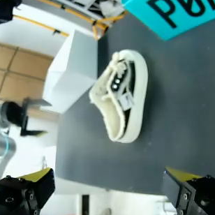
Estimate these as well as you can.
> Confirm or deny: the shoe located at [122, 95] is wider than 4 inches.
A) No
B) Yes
B) Yes
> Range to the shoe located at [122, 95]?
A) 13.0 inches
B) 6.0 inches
A) 13.0 inches
